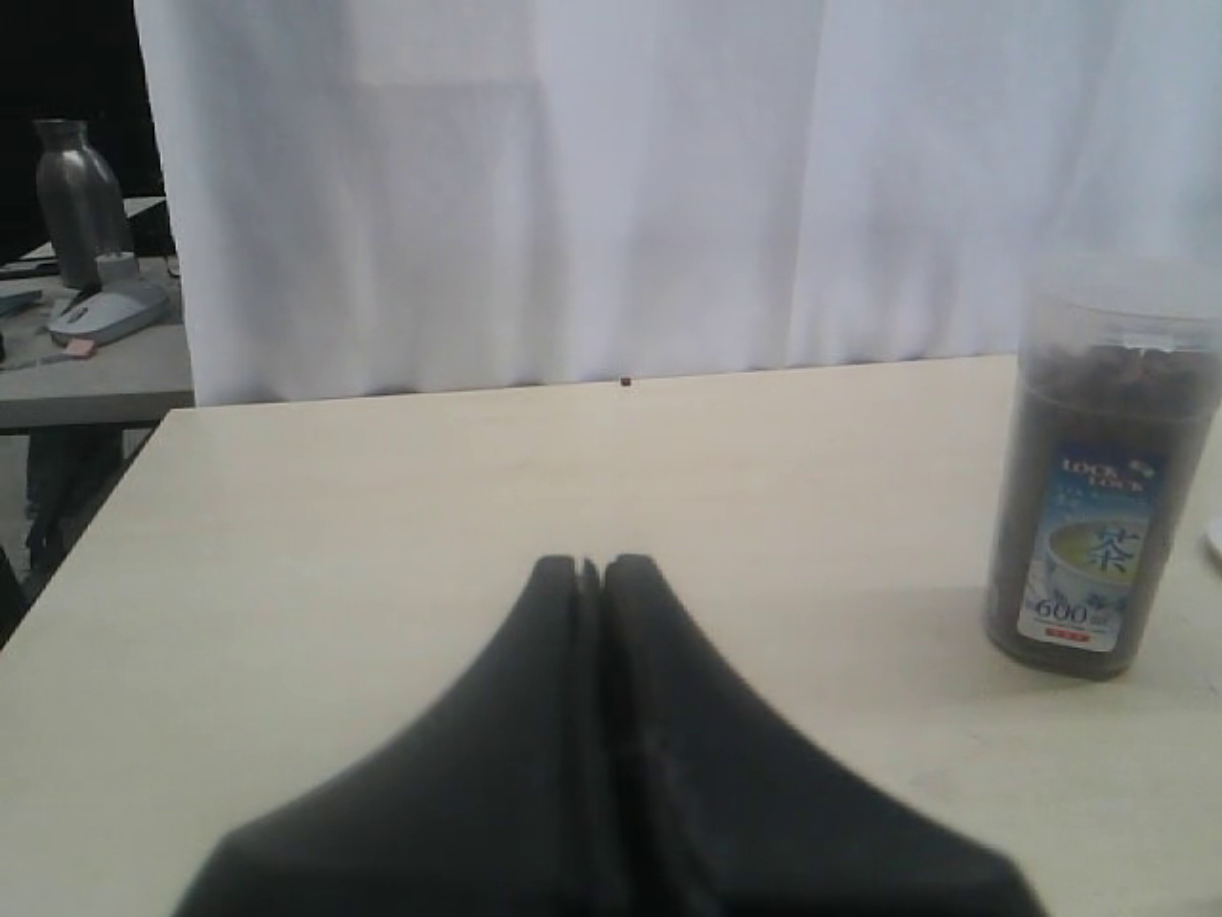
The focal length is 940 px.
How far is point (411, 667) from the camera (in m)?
0.426
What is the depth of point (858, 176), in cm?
64.7
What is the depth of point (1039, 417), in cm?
36.9
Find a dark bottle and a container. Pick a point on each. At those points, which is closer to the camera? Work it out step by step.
Dark bottle: at (83, 191), depth ≈ 93.6 cm
Container: at (1098, 480), depth ≈ 36.3 cm
Depths: 36.3 < 93.6
Answer: container
